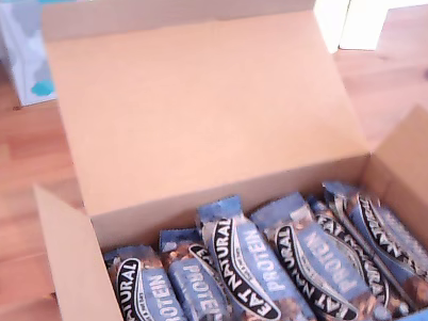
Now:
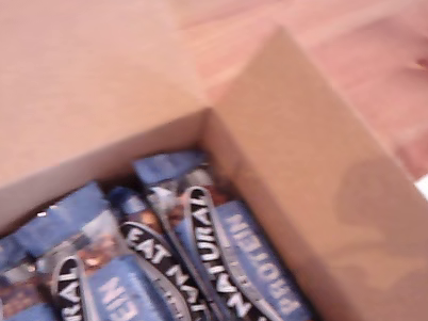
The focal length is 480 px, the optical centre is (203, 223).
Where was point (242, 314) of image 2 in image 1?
[396, 255]
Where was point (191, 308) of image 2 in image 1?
[360, 256]
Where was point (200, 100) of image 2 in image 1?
[365, 148]
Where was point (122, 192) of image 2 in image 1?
[313, 200]
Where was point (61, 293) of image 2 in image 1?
[280, 243]
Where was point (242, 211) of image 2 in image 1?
[390, 213]
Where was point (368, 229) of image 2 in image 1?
out of view
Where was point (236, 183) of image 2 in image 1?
[386, 198]
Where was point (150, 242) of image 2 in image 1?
[332, 224]
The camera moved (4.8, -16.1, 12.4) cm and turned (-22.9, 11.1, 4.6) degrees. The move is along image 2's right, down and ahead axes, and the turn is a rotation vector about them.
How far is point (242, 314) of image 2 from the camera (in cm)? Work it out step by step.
Same point in image 1: (396, 255)
Lens distortion: small
Corrected for the turn = (396, 255) rotated by (22.9, -11.1, -4.6) degrees = (296, 48)
Parallax in y = 48 - 314 = -266 px
Pixels from centre = 48 - 223 = -175 px
Depth = (focal length * move down - pixels from centre * move ahead) / parallax = (480 * (-16.1) - (-175) * 12.4) / (-266) = (-7728 - (-2170)) / (-266) = -5558 / (-266) = 20.9 cm
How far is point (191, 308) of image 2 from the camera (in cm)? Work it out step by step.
Same point in image 1: (360, 256)
Lens distortion: small
Corrected for the turn = (360, 256) rotated by (22.9, -11.1, -4.6) degrees = (261, 51)
Parallax in y = 51 - 308 = -257 px
Pixels from centre = 51 - 223 = -172 px
Depth = (focal length * move down - pixels from centre * move ahead) / parallax = (480 * (-16.1) - (-172) * 12.4) / (-257) = (-7728 - (-2132.8)) / (-257) = -5595.2 / (-257) = 21.8 cm
